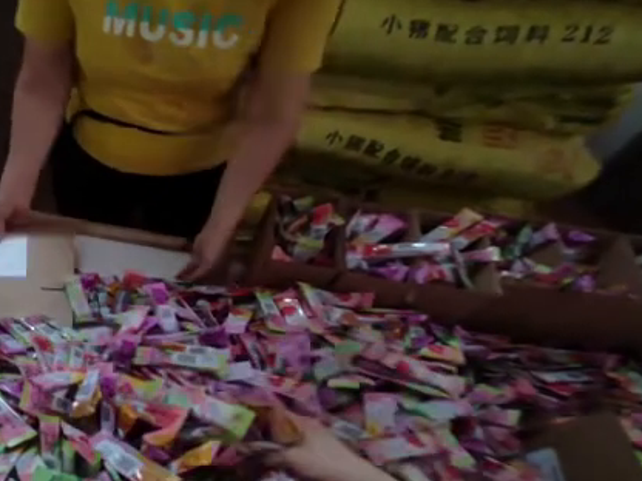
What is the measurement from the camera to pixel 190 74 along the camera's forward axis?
0.74m

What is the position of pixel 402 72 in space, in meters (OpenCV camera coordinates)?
(0.148, -0.499, 1.466)

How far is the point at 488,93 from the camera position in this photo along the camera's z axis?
5.378ft

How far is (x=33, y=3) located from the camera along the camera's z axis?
66.5cm

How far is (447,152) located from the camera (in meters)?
1.71

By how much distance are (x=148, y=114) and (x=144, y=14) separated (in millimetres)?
166

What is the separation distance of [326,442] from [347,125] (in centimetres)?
126.2

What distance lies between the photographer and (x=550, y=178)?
184.7 centimetres

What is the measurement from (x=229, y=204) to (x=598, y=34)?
3.374 ft

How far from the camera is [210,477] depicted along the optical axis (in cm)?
42.5

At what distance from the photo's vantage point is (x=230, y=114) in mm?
806

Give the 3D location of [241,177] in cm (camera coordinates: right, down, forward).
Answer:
(-11.8, -13.0, 81.0)

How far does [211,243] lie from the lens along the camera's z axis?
0.80 m

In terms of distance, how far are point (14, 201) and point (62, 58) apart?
0.28m

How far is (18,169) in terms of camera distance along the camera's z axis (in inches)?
29.92

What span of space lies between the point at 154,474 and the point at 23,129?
0.73 m

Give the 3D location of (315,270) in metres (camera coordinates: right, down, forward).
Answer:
(-0.005, 0.058, 0.794)

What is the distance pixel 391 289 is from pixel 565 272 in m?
0.24
